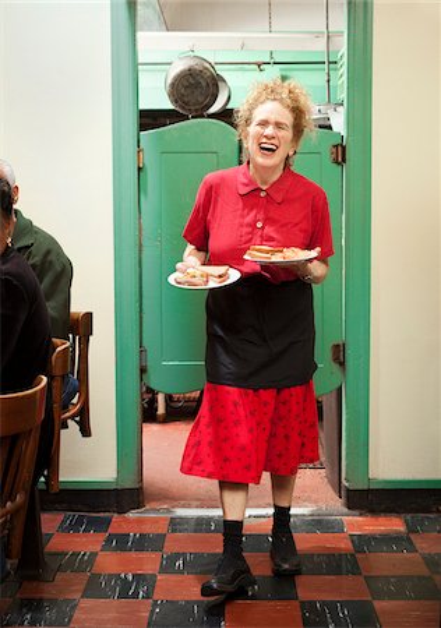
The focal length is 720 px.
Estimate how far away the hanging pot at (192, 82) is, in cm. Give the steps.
Opposite edges: (192, 54), (192, 116)
True span ≈ 30.3 cm
Span in the image = 116 − 54 = 62 px
Depth = focal length × true span / span in the image = 720 × 30.3 / 62 = 351.9 cm
